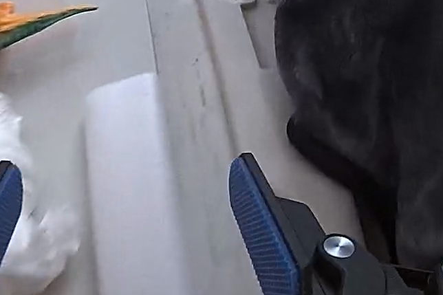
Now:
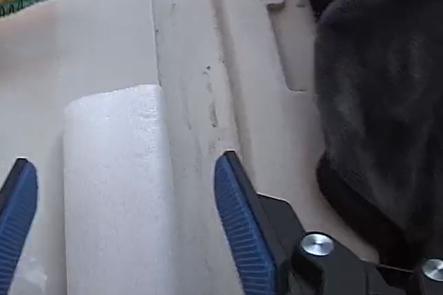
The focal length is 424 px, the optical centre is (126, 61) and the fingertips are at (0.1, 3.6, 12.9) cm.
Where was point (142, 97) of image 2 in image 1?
[143, 83]
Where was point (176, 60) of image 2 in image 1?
[170, 56]
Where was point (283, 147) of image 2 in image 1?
[260, 115]
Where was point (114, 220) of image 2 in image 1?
[126, 181]
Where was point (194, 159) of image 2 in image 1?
[189, 130]
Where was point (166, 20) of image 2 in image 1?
[160, 26]
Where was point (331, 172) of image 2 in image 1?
[298, 129]
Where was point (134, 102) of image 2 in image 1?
[138, 87]
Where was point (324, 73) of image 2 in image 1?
[282, 49]
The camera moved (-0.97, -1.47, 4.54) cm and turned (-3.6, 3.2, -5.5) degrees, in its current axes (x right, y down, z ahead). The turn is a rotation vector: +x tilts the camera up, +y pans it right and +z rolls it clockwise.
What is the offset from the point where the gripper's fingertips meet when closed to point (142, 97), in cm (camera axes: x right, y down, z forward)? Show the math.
Same point in image 1: (143, 83)
Lens distortion: small
With the camera's turn undone = (143, 83) rotated by (3.6, -3.2, 5.5) degrees = (118, 57)
Disparity in y = 57 − 97 = -40 px
Pixels from centre = 57 − 61 = -4 px
Depth = (focal length × move down − pixels from centre × move ahead) / disparity = (424 × (-1.47) − (-4) × 4.54) / (-40) = (-623.28 − (-18.16)) / (-40) = -605.12 / (-40) = 15.1 cm
Right of the camera = (x − centre x) × depth / focal length = (142 − 126) × 15.1 / 424 = 0.6 cm
Down from the camera = (y − centre y) × depth / focal length = (97 − 61) × 15.1 / 424 = 1.3 cm
Offset = (right, down, depth) − fingertips = (0.6, 1.3, 15.1) − (0.1, 3.6, 12.9) = (0.5, -2.3, 2.2) cm
Between the fingers? no
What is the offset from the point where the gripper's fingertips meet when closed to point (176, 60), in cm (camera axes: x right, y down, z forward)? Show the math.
Same point in image 1: (170, 56)
Lens distortion: small
With the camera's turn undone = (170, 56) rotated by (3.6, -3.2, 5.5) degrees = (148, 33)
Disparity in x = 148 − 176 = -28 px
Pixels from centre = 148 − 126 = 22 px
Depth = (focal length × move right − pixels from centre × move ahead) / disparity = (424 × (-0.97) − 22 × 4.54) / (-28) = (-411.28 − 99.88) / (-28) = -511.16 / (-28) = 18.3 cm
Right of the camera = (x − centre x) × depth / focal length = (176 − 126) × 18.3 / 424 = 2.2 cm
Down from the camera = (y − centre y) × depth / focal length = (60 − 61) × 18.3 / 424 = 0.0 cm
Offset = (right, down, depth) − fingertips = (2.2, 0.0, 18.3) − (0.1, 3.6, 12.9) = (2.1, -3.6, 5.4) cm
Between the fingers? no
